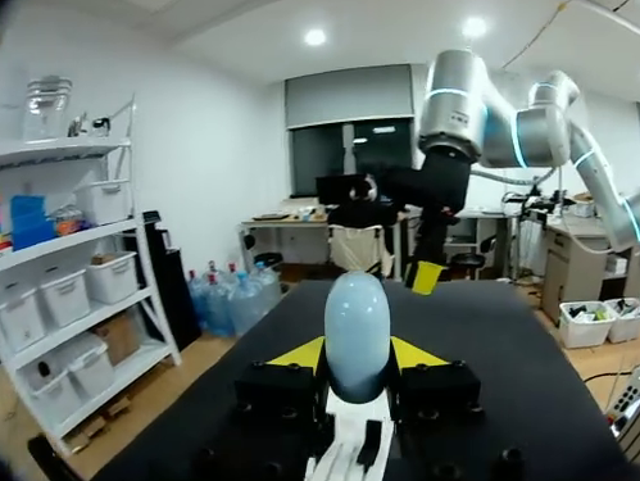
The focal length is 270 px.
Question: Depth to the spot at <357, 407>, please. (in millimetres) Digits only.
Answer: 336

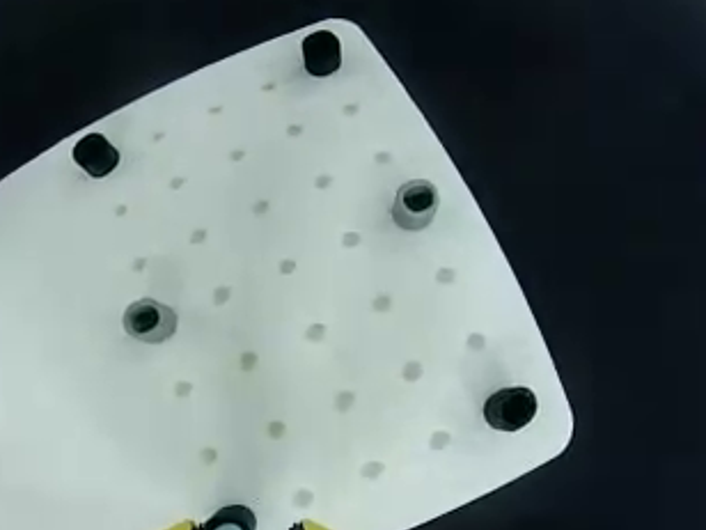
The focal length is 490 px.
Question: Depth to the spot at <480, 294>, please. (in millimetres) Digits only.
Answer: 134

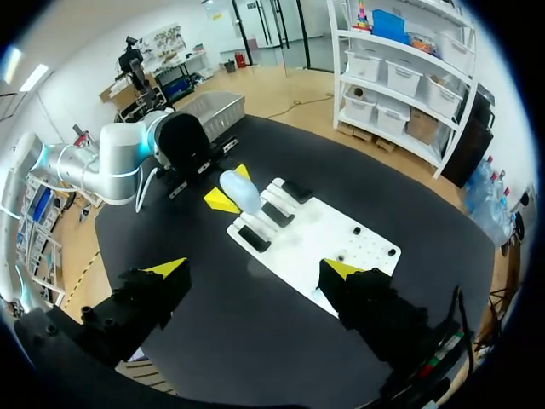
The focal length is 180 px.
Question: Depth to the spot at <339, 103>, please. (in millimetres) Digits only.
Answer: 1354

